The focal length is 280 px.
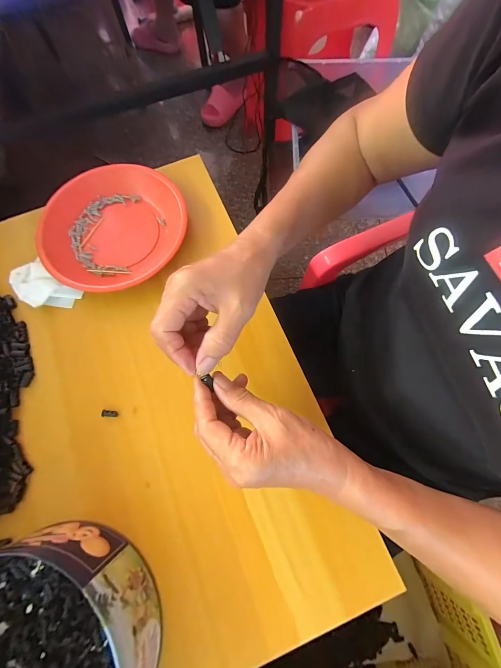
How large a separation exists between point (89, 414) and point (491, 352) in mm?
374

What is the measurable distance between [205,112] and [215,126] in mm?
57

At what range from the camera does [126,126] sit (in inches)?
41.54

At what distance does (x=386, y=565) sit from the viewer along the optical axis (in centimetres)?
28.2

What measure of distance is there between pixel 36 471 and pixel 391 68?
2.927ft

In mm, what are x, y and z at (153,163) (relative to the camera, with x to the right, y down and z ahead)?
(-401, -706, 1165)

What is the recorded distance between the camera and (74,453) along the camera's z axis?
0.313 m

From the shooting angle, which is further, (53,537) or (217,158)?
(217,158)

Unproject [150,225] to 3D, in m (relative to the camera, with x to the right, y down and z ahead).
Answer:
(-0.144, -0.155, 0.402)

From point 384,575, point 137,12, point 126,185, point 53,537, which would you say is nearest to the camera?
point 53,537

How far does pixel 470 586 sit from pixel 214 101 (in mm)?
1490

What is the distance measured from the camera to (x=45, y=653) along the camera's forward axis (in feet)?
0.811

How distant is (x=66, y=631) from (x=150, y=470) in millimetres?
139

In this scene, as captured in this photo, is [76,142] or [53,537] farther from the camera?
[76,142]

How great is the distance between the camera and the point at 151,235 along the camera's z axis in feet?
1.304

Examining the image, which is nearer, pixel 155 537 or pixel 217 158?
pixel 155 537

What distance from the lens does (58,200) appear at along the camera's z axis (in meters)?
0.388

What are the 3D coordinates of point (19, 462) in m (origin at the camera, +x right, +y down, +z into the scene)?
(-0.254, 0.141, 0.308)

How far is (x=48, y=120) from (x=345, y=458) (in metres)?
1.364

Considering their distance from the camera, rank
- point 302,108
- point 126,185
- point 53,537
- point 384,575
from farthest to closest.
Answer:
point 302,108 > point 126,185 > point 384,575 > point 53,537

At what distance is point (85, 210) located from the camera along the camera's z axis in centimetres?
40.6

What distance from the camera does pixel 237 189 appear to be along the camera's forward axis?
3.550ft

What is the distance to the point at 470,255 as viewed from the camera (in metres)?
0.171
